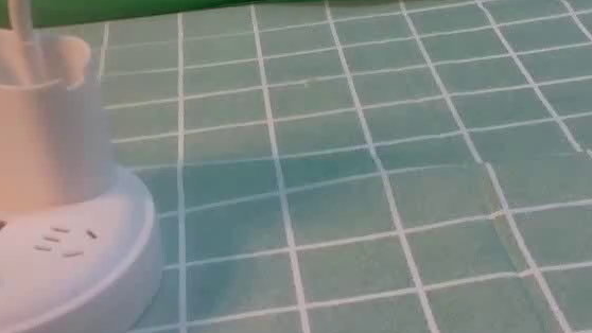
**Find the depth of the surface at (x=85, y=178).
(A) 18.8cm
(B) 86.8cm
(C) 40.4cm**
C

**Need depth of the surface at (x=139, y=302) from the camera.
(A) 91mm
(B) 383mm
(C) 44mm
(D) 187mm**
B

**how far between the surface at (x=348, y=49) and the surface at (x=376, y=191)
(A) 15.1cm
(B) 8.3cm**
A

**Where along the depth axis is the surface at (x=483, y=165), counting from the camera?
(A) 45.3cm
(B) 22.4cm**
A

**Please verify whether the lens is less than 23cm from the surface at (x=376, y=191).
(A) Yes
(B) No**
B

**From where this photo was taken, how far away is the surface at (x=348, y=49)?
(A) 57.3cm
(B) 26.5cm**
A

